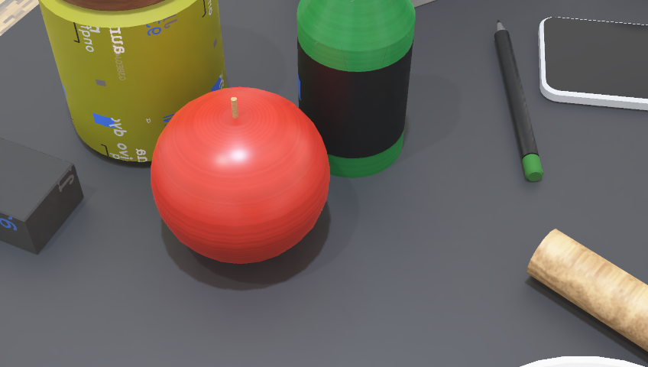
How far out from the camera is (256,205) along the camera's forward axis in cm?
37.9

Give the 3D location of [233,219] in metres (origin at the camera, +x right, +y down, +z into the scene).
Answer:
(-0.038, 0.015, 0.380)

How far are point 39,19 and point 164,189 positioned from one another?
0.217 meters

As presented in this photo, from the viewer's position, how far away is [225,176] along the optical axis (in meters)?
0.377

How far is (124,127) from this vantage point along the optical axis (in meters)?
0.447

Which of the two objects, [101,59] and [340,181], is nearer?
[101,59]

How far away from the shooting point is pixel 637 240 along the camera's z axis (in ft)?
1.445

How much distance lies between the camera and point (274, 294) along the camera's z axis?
418 mm

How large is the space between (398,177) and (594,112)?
0.121 meters

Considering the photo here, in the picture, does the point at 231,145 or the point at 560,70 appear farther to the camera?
the point at 560,70

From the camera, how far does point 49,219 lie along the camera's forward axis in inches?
17.02

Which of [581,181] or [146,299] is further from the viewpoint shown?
[581,181]

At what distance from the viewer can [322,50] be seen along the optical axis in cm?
40.9

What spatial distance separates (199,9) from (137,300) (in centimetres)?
13.8

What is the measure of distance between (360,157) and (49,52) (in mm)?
205

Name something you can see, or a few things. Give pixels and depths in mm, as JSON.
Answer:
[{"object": "pen", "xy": [518, 105], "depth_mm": 490}]

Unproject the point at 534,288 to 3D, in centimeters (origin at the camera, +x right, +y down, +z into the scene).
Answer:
(9.8, 4.9, 42.1)

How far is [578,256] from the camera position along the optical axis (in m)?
0.402
